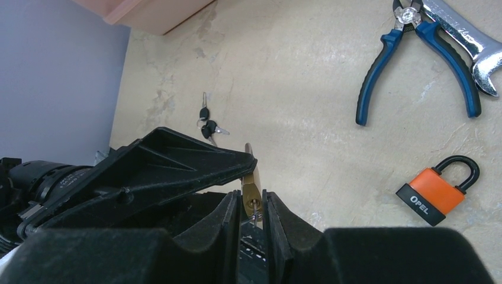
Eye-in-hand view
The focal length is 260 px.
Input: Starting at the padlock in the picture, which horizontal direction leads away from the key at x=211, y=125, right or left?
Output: right
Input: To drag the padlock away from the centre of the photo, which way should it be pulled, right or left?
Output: right
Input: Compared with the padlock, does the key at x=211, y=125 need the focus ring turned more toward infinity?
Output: yes
